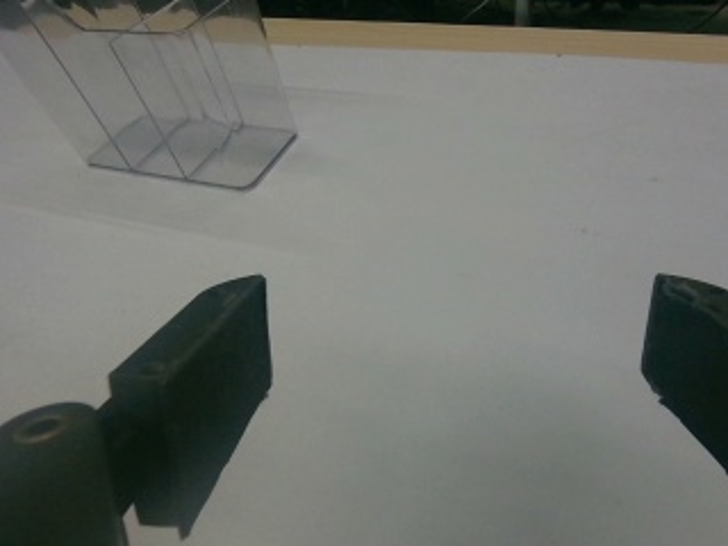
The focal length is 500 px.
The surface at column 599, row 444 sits 15.6 cm from the camera.
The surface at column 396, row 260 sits 22.7 cm from the camera.
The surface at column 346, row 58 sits 37.6 cm from the camera.
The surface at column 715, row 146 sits 23.9 cm from the camera.
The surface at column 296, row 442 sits 17.8 cm from the camera.
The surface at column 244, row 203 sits 27.6 cm from the camera.
